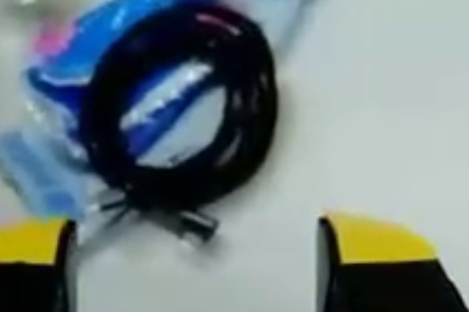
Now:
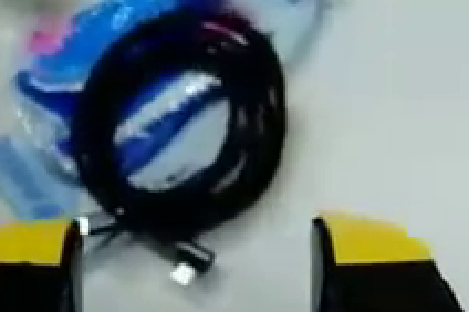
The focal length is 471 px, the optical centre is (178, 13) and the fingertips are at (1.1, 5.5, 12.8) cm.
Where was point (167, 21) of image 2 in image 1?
[164, 17]
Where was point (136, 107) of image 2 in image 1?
[139, 96]
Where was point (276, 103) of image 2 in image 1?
[267, 86]
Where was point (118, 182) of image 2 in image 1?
[126, 163]
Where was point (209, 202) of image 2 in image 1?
[211, 175]
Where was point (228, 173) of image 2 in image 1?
[227, 149]
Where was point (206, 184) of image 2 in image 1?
[208, 160]
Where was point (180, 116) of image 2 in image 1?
[180, 102]
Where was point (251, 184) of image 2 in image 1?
[248, 159]
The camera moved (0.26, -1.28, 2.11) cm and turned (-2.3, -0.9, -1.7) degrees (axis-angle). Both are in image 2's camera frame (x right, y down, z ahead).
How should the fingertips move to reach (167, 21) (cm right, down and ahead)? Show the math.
Same point in image 1: (164, 17)
Lens distortion: small
Without the rotation = (164, 17) rotated by (2.3, 0.9, 1.7) degrees = (172, -2)
Disparity in y = -2 − 21 = -23 px
Pixels from centre = -2 − 13 = -15 px
Depth = (focal length × move down − pixels from centre × move ahead) ÷ disparity = (471 × (-1.28) − (-15) × 2.11) ÷ (-23) = (-602.88 − (-31.65)) ÷ (-23) = -571.23 ÷ (-23) = 24.8 cm
Right of the camera = (x − centre x) × depth ÷ focal length = (167 − 178) × 24.8 ÷ 471 = -0.6 cm
Down from the camera = (y − centre y) × depth ÷ focal length = (21 − 13) × 24.8 ÷ 471 = 0.4 cm
Offset = (right, down, depth) − fingertips = (-0.6, 0.4, 24.8) − (1.1, 5.5, 12.8) = (-1.7, -5.1, 12.0) cm
Would closing now pinch that exact spot? no
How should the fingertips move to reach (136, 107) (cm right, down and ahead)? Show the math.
Same point in image 1: (139, 96)
Lens distortion: small
Without the rotation = (139, 96) rotated by (2.3, 0.9, 1.7) degrees = (145, 75)
Disparity in y = 75 − 107 = -32 px
Pixels from centre = 75 − 13 = 62 px
Depth = (focal length × move down − pixels from centre × move ahead) ÷ disparity = (471 × (-1.28) − 62 × 2.11) ÷ (-32) = (-602.88 − 130.82) ÷ (-32) = -733.7 ÷ (-32) = 22.9 cm
Right of the camera = (x − centre x) × depth ÷ focal length = (136 − 178) × 22.9 ÷ 471 = -2.0 cm
Down from the camera = (y − centre y) × depth ÷ focal length = (107 − 13) × 22.9 ÷ 471 = 4.6 cm
Offset = (right, down, depth) − fingertips = (-2.0, 4.6, 22.9) − (1.1, 5.5, 12.8) = (-3.1, -0.9, 10.1) cm
Would closing now pinch that exact spot? no
